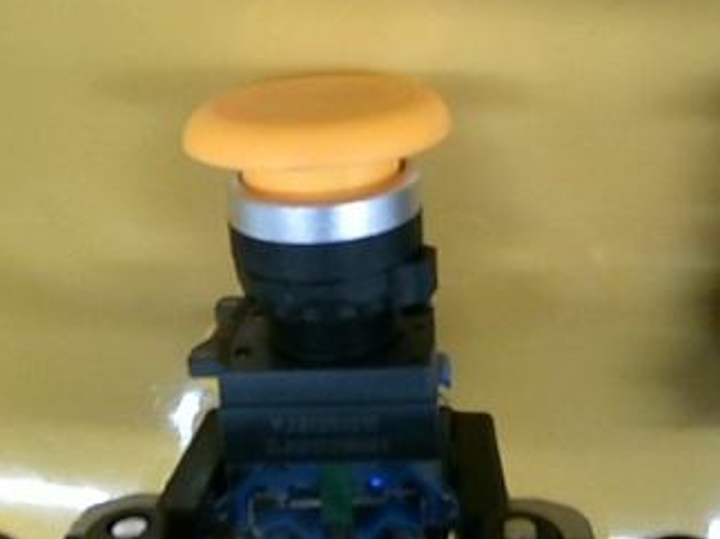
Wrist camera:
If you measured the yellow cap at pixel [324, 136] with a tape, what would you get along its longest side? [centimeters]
3.9
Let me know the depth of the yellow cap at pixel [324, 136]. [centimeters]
12.3
